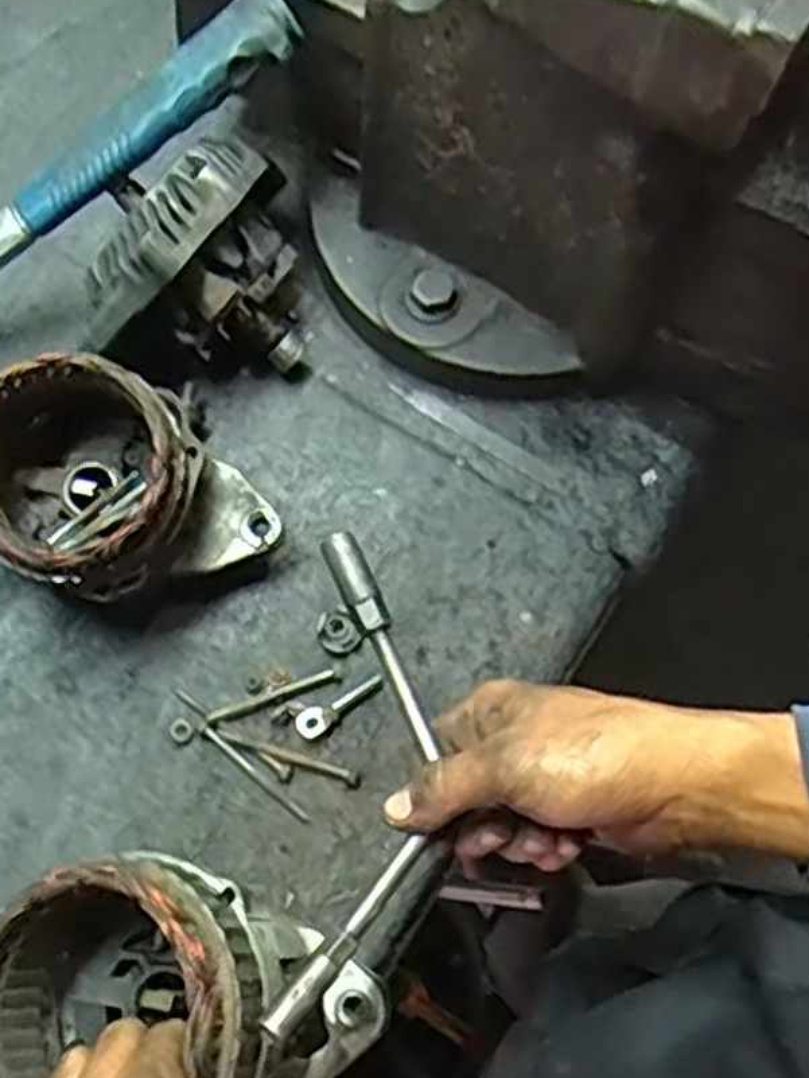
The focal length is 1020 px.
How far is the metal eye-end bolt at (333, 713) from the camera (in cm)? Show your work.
Edge pixels: (297, 733), (381, 679)
Real span ≈ 5.4 cm
Span in the image = √((381 − 297)² + (733 − 679)²) = 100 px
Depth = focal length × real span ÷ span in the image = 1020 × 5.4 ÷ 100 = 55.1 cm
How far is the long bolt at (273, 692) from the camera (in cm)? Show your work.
Edge pixels: (206, 721), (337, 673)
Real span ≈ 7.6 cm
Span in the image = √((337 − 206)² + (721 − 673)²) = 140 px
Depth = focal length × real span ÷ span in the image = 1020 × 7.6 ÷ 140 = 55.4 cm
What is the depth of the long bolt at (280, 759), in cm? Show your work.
Edge pixels: (216, 735), (360, 781)
Real span ≈ 8.2 cm
Span in the image = √((360 − 216)² + (781 − 735)²) = 151 px
Depth = focal length × real span ÷ span in the image = 1020 × 8.2 ÷ 151 = 55.4 cm
